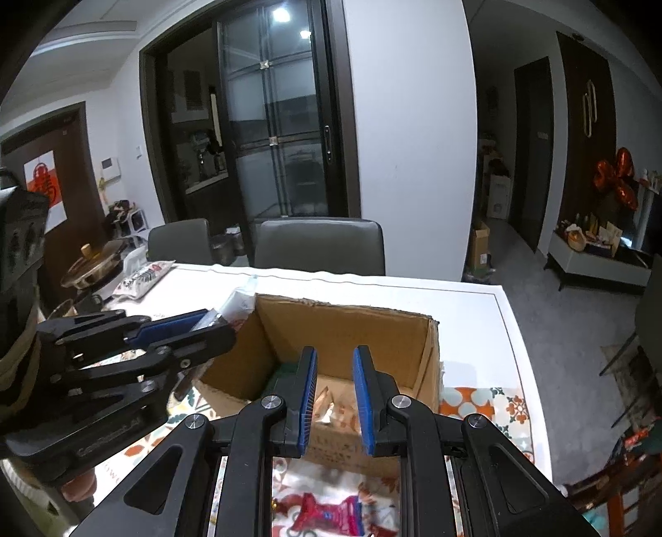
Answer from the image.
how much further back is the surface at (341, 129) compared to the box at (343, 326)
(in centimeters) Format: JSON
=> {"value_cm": 79.6}
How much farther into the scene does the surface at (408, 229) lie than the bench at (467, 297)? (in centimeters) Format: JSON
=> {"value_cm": 77.8}
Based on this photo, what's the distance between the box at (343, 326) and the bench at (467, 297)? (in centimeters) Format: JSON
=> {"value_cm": 34.8}
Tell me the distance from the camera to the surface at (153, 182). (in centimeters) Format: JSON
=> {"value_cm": 147.8}
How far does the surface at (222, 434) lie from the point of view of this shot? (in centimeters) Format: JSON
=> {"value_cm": 6.3}
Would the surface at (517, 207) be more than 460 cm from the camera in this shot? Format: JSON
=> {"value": false}
